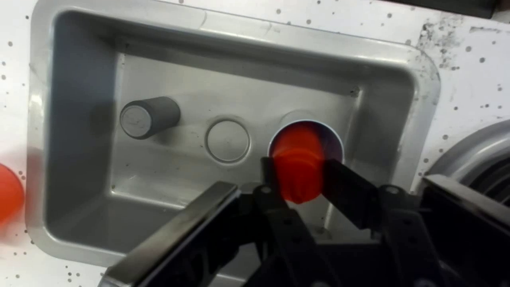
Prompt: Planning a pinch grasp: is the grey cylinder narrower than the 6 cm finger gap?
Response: Yes.

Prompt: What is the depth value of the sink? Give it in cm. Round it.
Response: 18

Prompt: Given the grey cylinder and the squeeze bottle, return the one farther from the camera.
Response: grey cylinder

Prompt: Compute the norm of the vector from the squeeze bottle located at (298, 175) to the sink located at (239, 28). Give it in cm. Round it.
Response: 9

